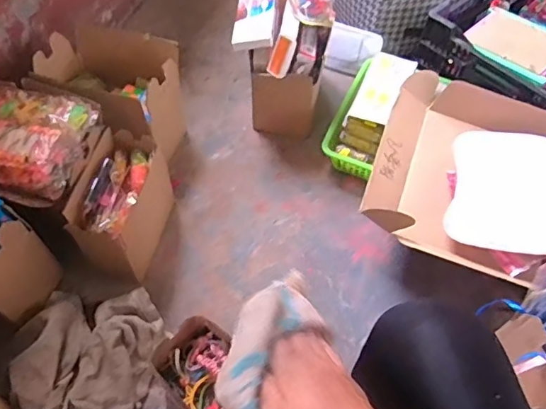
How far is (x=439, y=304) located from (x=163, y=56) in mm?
738

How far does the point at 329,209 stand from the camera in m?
1.015

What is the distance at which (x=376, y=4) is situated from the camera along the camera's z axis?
3.795 ft

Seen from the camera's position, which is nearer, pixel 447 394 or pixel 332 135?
pixel 447 394

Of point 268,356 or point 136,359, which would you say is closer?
point 268,356

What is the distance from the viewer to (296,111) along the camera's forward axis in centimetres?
102.4

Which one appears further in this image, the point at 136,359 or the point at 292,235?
the point at 292,235

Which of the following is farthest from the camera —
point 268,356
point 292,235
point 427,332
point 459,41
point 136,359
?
point 459,41

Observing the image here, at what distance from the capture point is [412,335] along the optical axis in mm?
427

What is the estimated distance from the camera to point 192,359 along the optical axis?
0.703 meters

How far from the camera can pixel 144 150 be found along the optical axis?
89.4cm

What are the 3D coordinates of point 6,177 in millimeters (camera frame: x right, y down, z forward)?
(-422, -42, 769)

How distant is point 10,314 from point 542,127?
3.413 feet

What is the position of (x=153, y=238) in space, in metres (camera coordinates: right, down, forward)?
(-0.215, 0.062, 0.871)

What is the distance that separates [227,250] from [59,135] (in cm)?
37.0

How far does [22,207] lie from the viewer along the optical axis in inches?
29.62

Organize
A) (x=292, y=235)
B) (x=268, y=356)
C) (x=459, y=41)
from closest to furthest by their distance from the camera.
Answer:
(x=268, y=356)
(x=292, y=235)
(x=459, y=41)

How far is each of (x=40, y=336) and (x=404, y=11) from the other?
3.357 ft

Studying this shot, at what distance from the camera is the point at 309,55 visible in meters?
0.982

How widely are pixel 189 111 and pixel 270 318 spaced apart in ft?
2.760

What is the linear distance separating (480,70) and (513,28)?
0.360 ft

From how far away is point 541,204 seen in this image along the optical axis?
85.8 cm

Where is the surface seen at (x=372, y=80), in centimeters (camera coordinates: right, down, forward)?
(21.1, -26.4, 105.1)
